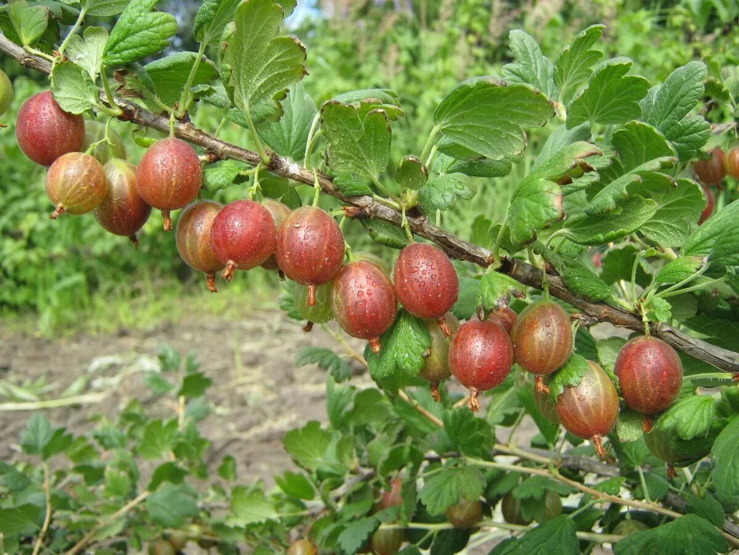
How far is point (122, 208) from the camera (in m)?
0.26
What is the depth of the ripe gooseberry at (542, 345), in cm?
24.3
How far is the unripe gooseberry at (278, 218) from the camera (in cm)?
26.0
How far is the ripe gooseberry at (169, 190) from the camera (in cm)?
24.5
